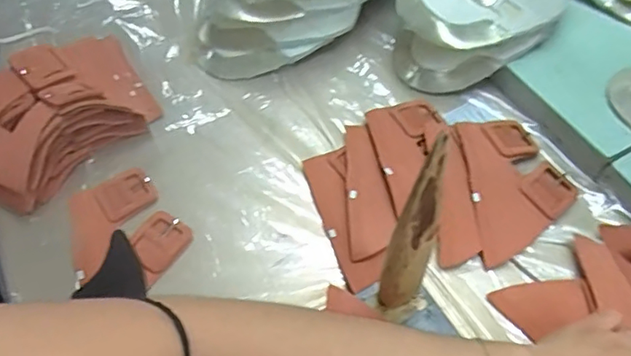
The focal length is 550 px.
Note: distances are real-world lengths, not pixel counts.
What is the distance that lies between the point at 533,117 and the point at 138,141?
16.37 inches

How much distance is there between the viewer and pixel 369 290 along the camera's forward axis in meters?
0.455

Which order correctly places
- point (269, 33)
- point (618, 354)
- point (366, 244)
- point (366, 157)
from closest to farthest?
point (618, 354) < point (366, 244) < point (366, 157) < point (269, 33)

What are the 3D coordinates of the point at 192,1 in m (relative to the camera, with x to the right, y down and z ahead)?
(-0.155, -0.224, 0.693)

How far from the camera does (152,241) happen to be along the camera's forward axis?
0.506 meters

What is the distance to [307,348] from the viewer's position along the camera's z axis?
0.305 m

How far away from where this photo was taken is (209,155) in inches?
22.23

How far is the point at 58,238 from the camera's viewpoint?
0.522m

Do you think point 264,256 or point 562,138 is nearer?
point 264,256

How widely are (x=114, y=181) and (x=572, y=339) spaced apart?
42.5 cm

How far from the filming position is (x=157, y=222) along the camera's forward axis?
0.517 meters

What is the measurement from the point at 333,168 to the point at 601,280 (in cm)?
25.5

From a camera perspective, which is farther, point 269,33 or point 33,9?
point 33,9

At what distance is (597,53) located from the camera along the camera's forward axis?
1.969 ft

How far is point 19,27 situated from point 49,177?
0.801 ft

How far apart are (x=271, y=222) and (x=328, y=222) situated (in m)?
0.055

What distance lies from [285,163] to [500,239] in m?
0.218

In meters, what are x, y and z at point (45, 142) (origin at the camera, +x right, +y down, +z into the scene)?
(-0.257, -0.034, 0.520)

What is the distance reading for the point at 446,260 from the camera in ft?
1.593

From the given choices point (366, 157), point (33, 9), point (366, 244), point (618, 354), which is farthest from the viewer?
point (33, 9)

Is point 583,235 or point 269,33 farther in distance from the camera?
point 269,33

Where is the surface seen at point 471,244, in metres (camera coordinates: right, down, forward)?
(0.140, 0.059, 0.490)

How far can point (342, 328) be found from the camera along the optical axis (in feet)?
1.051
